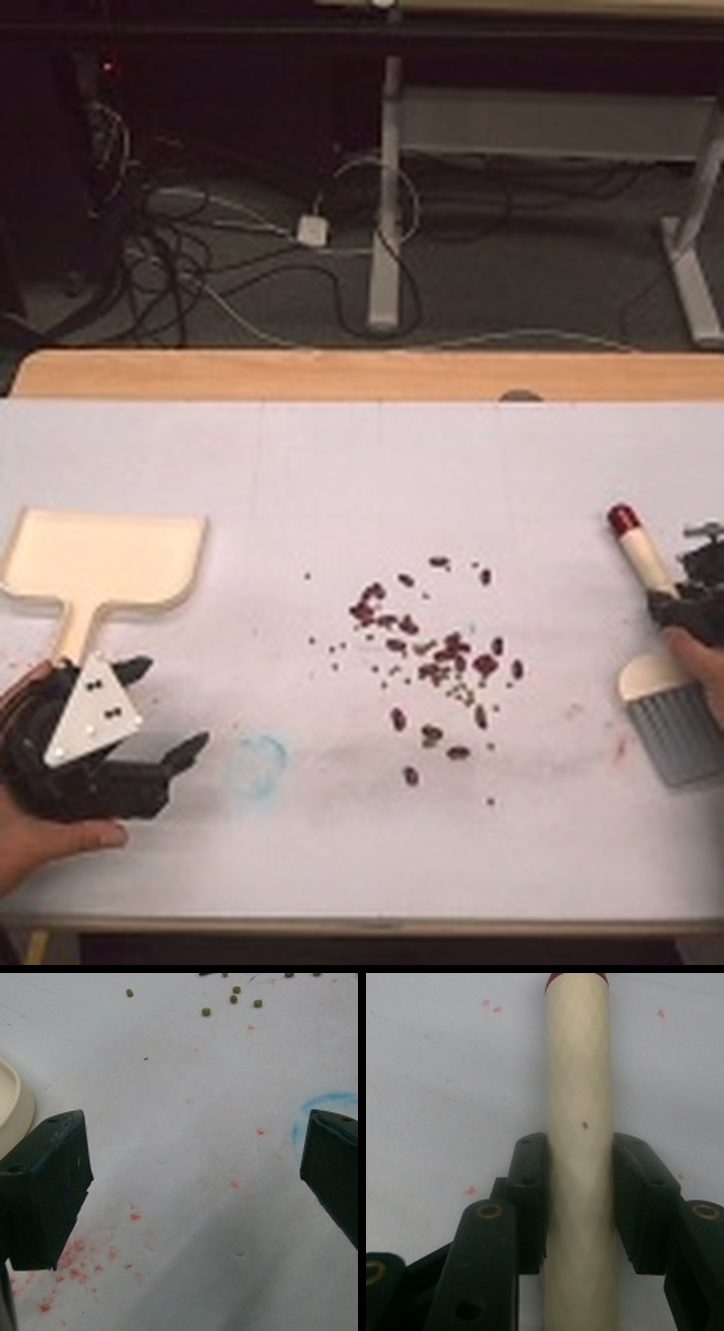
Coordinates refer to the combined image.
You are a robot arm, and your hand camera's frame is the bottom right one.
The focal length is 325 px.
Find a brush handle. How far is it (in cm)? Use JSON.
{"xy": [578, 1107], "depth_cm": 9.3}
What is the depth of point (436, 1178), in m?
0.116
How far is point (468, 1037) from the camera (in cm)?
13.6
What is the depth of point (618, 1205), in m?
0.087
